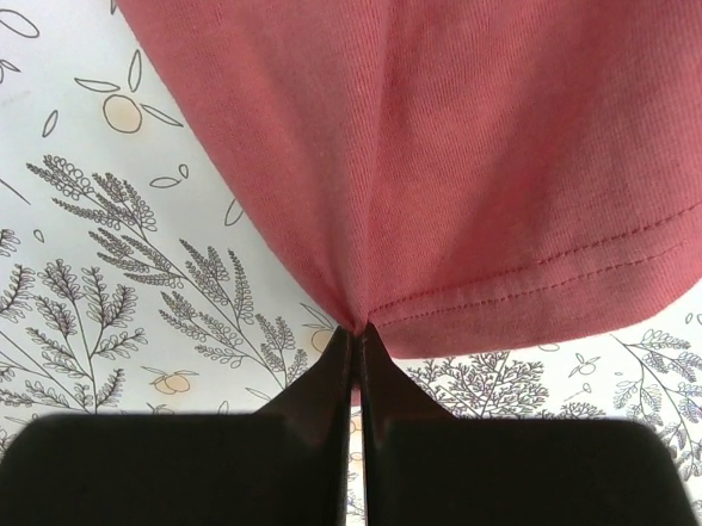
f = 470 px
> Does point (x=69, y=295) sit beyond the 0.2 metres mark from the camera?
No
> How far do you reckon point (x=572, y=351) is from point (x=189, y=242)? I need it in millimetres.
~129 millimetres
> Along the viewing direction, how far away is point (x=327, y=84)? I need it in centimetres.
About 10.5 centimetres from the camera.
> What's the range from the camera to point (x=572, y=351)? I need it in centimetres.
Estimated at 15.8 centimetres.
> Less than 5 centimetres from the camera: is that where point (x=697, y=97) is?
No
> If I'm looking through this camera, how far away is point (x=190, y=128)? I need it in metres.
Approximately 0.114 metres.
